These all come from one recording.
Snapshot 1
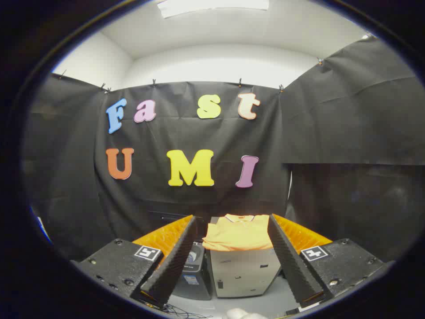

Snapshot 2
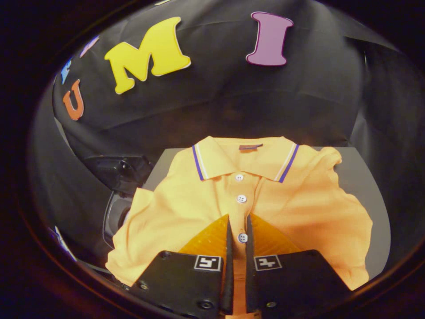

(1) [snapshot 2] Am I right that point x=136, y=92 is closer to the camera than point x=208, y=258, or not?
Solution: nope
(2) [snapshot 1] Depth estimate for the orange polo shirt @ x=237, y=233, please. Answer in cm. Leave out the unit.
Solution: 56.3
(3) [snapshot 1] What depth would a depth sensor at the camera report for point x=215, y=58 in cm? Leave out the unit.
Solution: 112.5
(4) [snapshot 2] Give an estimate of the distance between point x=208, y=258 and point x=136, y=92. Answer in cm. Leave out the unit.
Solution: 65.8
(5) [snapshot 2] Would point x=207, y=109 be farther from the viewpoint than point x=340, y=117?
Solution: yep
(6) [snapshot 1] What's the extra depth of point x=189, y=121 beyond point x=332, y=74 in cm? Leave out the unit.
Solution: 70.6
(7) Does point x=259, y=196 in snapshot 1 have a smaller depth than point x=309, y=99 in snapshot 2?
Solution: nope
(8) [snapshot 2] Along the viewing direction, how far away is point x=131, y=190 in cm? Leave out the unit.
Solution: 42.8
